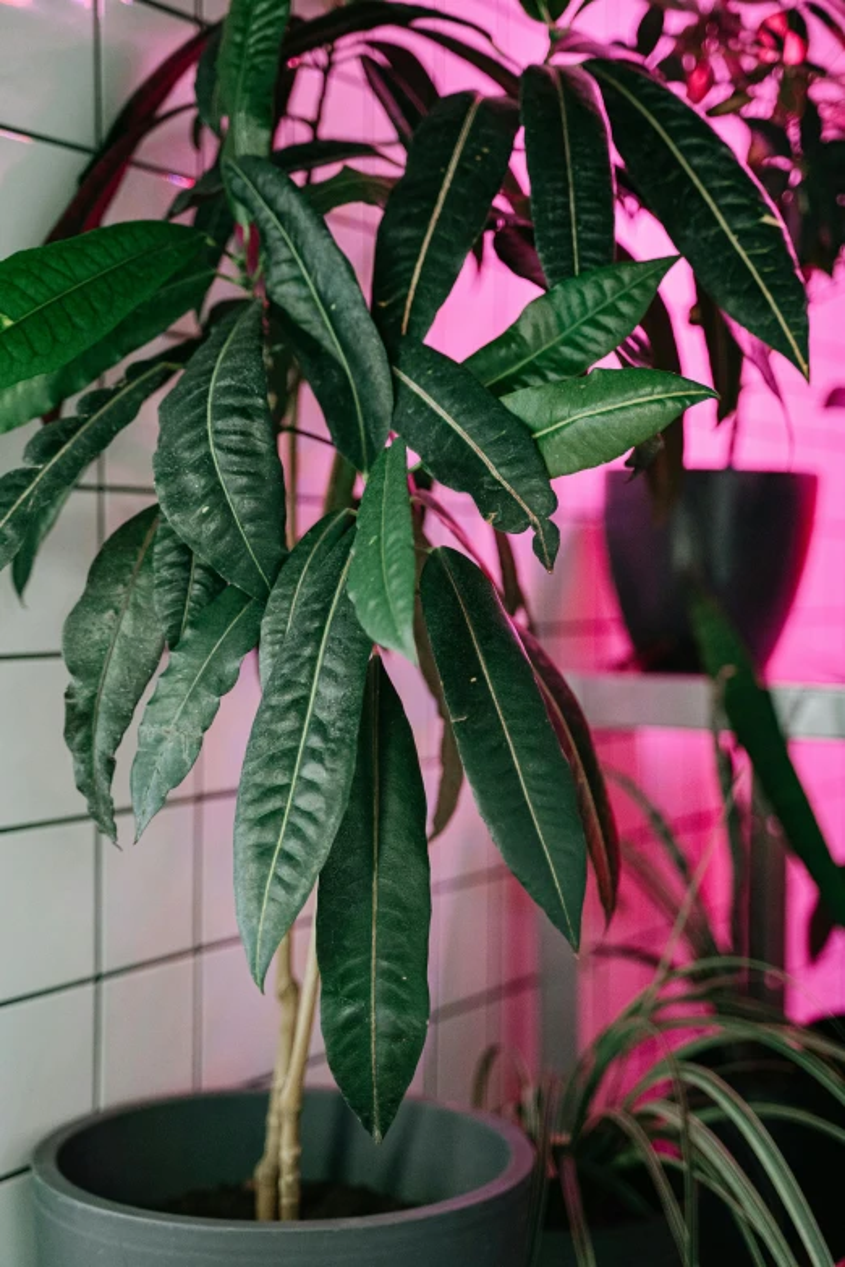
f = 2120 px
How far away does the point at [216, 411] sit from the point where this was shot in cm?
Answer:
~103.6 centimetres
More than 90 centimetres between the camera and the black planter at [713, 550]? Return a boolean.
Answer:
true
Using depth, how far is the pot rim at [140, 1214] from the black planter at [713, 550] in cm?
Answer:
~72.6 centimetres
